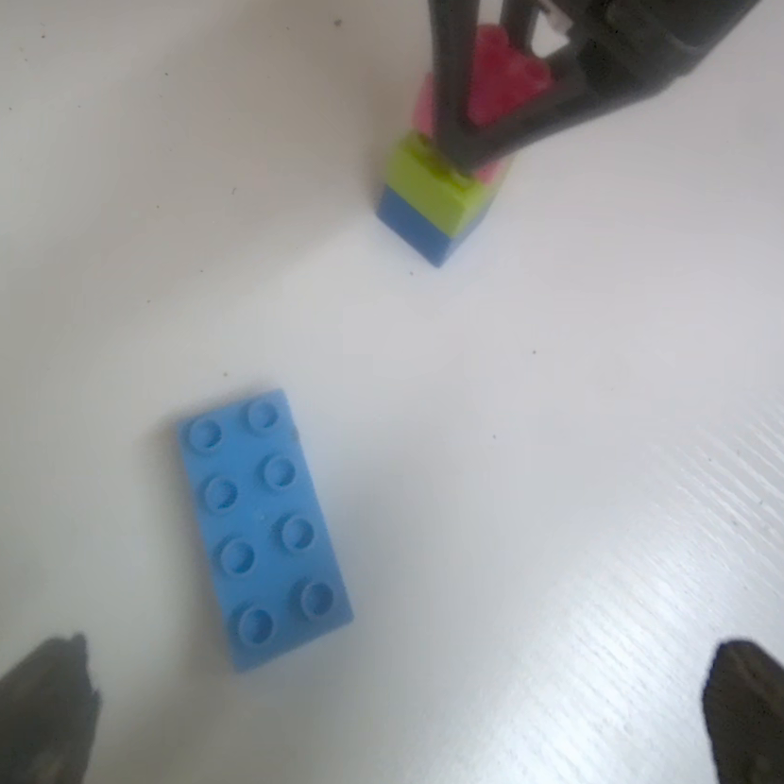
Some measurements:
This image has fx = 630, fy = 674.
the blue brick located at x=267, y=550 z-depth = 17 centimeters
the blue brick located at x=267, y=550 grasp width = 3 centimeters
